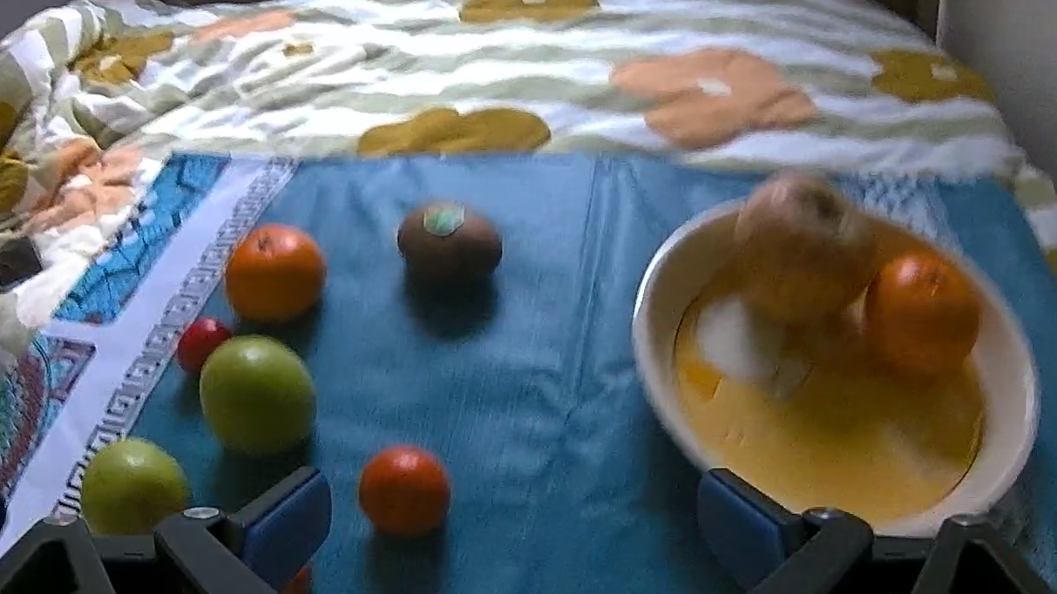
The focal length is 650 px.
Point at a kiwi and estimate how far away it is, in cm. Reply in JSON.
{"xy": [445, 241], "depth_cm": 33.4}
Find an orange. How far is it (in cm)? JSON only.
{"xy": [275, 273], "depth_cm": 32.8}
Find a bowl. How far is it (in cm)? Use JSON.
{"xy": [697, 253], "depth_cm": 32.1}
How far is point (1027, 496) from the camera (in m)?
0.225
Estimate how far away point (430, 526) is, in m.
0.249
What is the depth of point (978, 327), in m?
0.248
